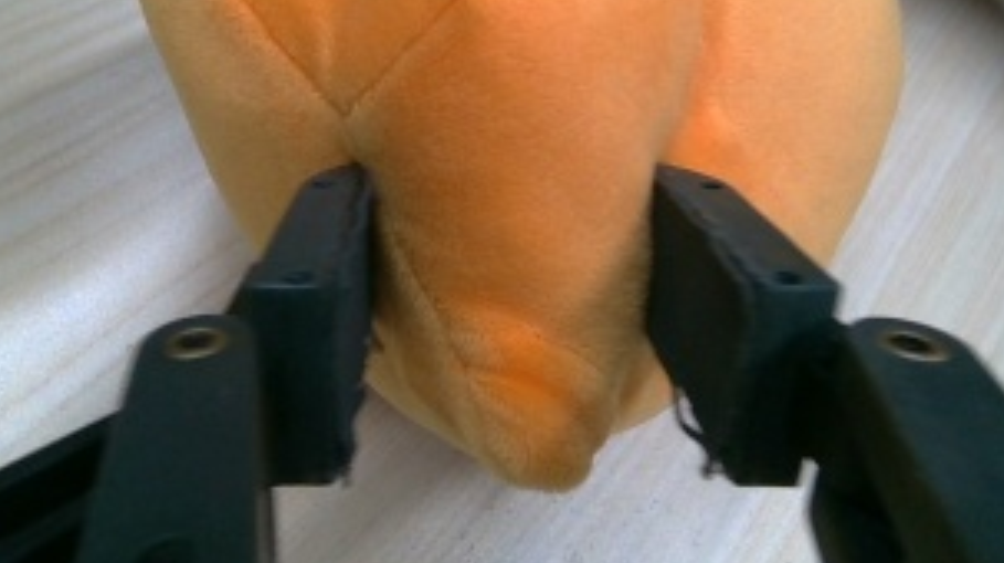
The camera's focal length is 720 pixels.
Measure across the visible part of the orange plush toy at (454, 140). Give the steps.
True span ≈ 11.3 cm
Endpoints: (200, 140), (883, 140)
Span in the image = 883 - 200 = 683 px
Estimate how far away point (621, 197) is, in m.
0.089
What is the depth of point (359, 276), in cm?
8.4
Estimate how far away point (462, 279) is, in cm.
8.8
